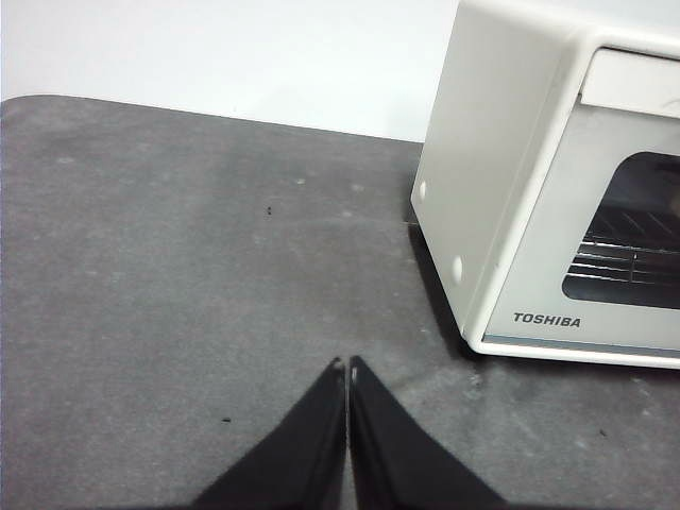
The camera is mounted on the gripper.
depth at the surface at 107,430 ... 24 cm
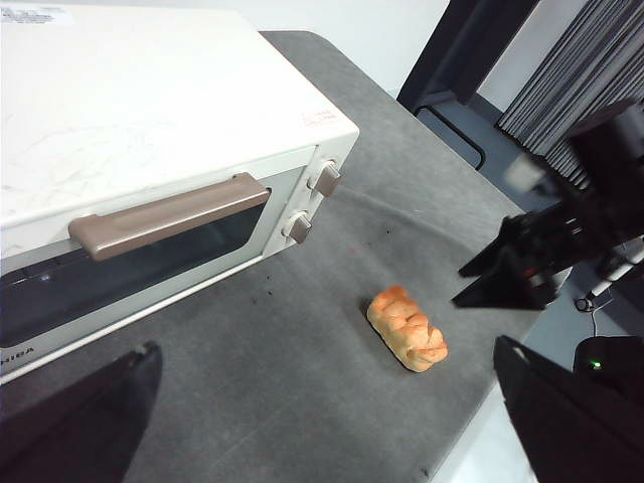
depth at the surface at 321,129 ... 42 cm
